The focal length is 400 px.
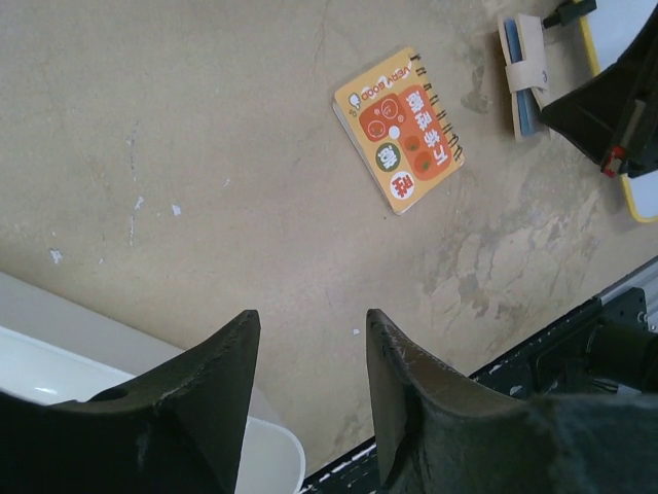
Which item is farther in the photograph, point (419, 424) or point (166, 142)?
point (166, 142)

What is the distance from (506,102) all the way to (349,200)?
0.189 meters

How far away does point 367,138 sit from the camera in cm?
29.9

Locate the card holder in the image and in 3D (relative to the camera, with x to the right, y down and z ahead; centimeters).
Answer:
(523, 61), at (15.7, -15.7, 32.8)

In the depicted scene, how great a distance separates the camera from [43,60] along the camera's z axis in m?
0.217

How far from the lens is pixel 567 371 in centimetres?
43.1

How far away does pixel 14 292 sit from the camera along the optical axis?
0.648 feet

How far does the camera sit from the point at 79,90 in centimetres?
22.5

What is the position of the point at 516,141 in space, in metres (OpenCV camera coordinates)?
(0.175, -0.105, 0.381)

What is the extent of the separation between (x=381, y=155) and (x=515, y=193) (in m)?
0.164

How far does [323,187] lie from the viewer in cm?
29.8

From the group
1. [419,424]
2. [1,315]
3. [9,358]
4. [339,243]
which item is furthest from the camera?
[339,243]

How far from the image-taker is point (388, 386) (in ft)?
0.315

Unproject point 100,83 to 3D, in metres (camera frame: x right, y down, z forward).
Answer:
(-0.136, -0.096, 0.229)

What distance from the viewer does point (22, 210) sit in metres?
0.219

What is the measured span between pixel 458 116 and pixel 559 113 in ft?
0.261

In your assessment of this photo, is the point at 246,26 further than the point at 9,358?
Yes

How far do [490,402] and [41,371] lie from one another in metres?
0.259
